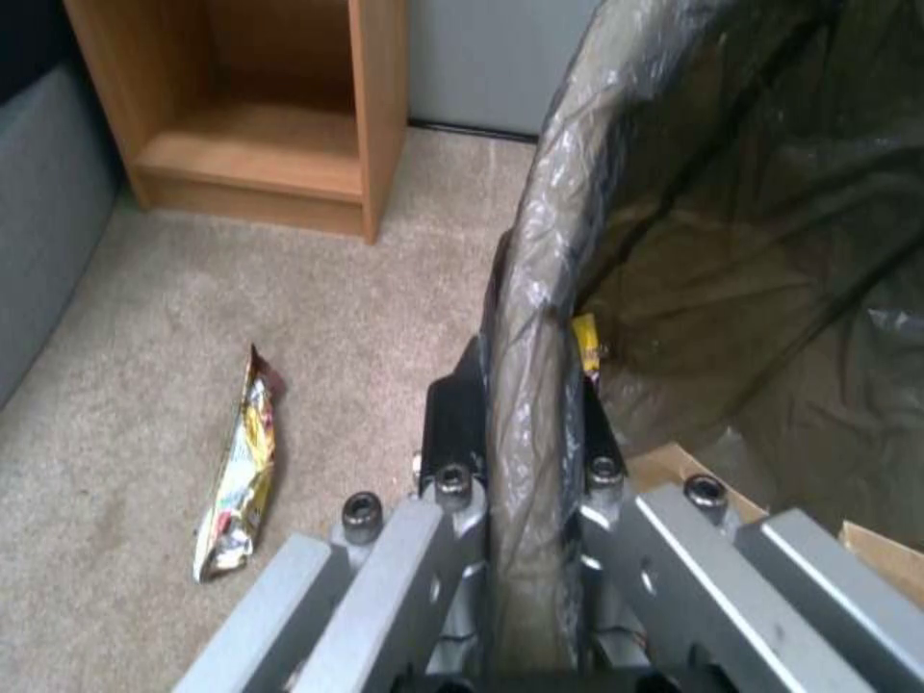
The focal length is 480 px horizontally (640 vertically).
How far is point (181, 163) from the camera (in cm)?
76.6
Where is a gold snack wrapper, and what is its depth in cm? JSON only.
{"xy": [241, 461], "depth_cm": 54.6}
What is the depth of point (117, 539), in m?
0.489
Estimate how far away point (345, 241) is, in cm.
79.9
